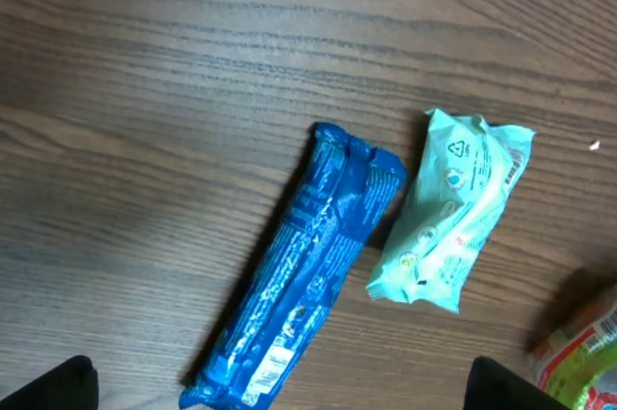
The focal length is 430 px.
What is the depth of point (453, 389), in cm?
36.0
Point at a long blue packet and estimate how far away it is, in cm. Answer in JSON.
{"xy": [355, 180], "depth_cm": 24.2}
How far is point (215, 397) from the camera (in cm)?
27.1
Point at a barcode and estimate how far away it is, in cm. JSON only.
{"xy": [517, 155], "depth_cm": 26.2}
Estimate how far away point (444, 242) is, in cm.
26.6
